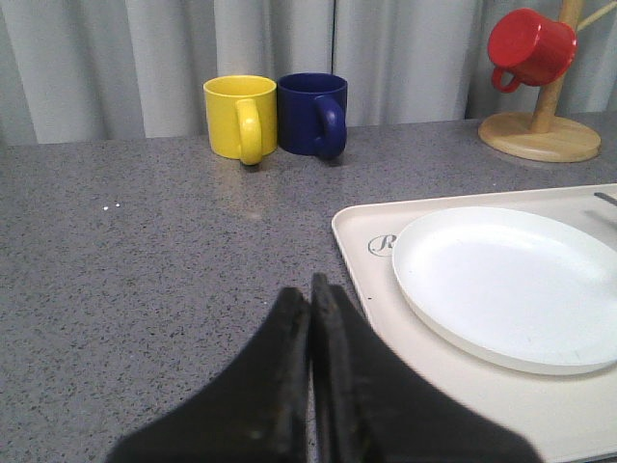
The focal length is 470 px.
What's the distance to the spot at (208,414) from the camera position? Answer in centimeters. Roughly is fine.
Looks like 6 cm.
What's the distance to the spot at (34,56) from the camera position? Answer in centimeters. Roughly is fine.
Looks like 57 cm.
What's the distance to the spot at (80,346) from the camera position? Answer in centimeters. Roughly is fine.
Looks like 33 cm.
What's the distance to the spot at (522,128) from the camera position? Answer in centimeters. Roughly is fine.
Looks like 64 cm.
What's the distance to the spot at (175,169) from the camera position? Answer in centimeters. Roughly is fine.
Looks like 56 cm.
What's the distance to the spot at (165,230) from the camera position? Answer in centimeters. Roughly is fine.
Looks like 45 cm.
